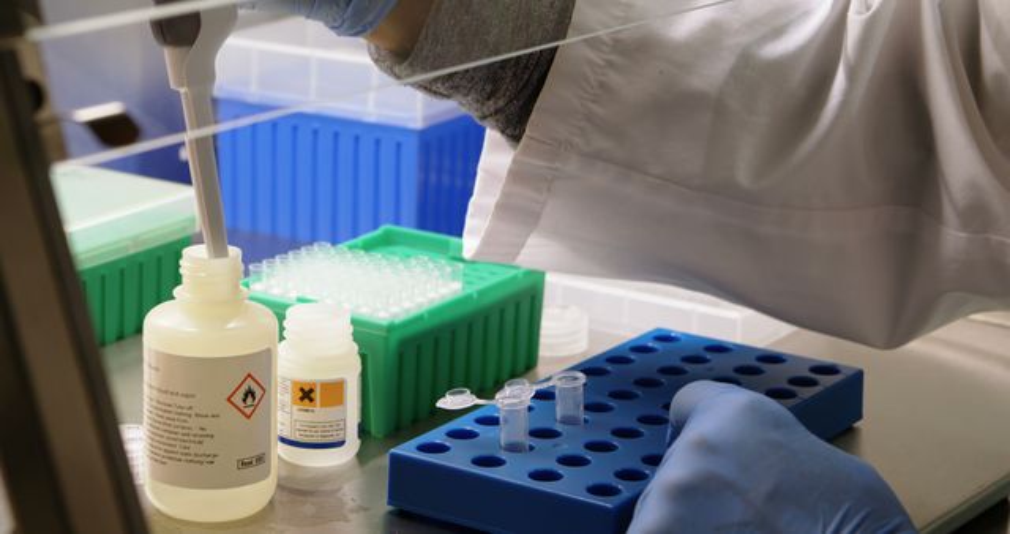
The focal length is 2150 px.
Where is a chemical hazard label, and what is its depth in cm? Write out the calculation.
Pixel: (209, 419)
Endpoints: (201, 357), (216, 488)
Size in the image = √((216 − 201)² + (488 − 357)²) = 132 px
Real size ≈ 5.8 cm
Distance from the camera = focal length × real size / size in the image = 2150 × 5.8 / 132 = 94.5 cm
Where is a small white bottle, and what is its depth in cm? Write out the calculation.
Pixel: (210, 397)
Endpoints: (201, 245), (210, 520)
Size in the image = √((210 − 201)² + (520 − 245)²) = 275 px
Real size ≈ 12.1 cm
Distance from the camera = focal length × real size / size in the image = 2150 × 12.1 / 275 = 94.6 cm
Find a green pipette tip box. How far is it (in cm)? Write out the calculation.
Pixel: (441, 334)
Endpoints: (362, 362), (542, 293)
Size in the image = √((542 − 362)² + (362 − 293)²) = 193 px
Real size ≈ 10.2 cm
Distance from the camera = focal length × real size / size in the image = 2150 × 10.2 / 193 = 113.6 cm
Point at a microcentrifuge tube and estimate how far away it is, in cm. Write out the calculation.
Pixel: (515, 417)
Endpoints: (513, 387), (515, 451)
Size in the image = √((515 − 513)² + (451 − 387)²) = 64 px
Real size ≈ 2.9 cm
Distance from the camera = focal length × real size / size in the image = 2150 × 2.9 / 64 = 97.4 cm
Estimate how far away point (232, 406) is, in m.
0.948
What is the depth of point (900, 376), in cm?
122.1
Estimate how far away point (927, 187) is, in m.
1.102
